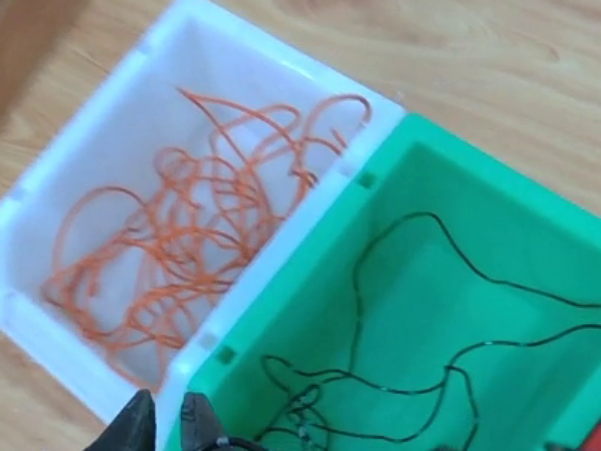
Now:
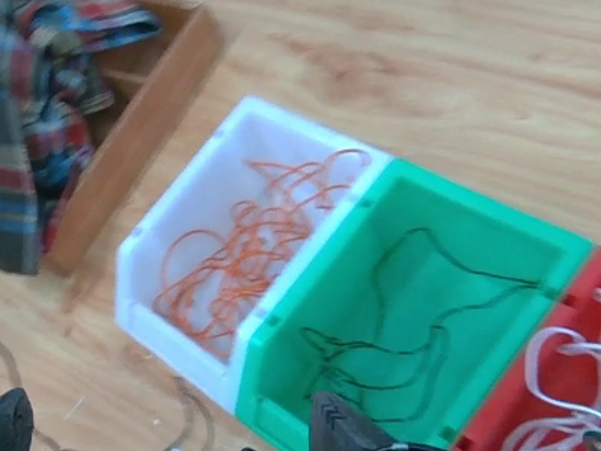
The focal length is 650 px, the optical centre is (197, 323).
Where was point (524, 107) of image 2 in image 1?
[553, 44]
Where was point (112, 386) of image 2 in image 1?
out of view
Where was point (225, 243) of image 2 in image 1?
[144, 204]
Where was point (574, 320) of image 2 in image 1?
out of view
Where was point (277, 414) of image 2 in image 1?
out of view
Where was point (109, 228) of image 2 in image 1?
out of view
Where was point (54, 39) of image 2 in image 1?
out of view
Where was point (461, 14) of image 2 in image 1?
out of view
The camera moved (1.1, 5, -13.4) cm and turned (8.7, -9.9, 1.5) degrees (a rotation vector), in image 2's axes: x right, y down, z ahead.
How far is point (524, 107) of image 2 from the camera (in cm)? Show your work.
Match in image 1: (553, 44)
Lens distortion: small
Without the rotation = (553, 44) rotated by (-8.7, 9.9, -1.5) degrees = (683, 119)
Disparity in x = 683 - 524 = 159 px
Pixels from centre = 683 - 197 = 486 px
Depth = (focal length · move right - pixels from centre · move ahead) / disparity = (650 · 1.1 - 486 · (-13.4)) / 159 = (715 - (-6512.4)) / 159 = 7227.4 / 159 = 45.5 cm
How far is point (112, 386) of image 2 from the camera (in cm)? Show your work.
Match in image 1: out of view, so can't triangulate
Depth ≈ 49.1 cm
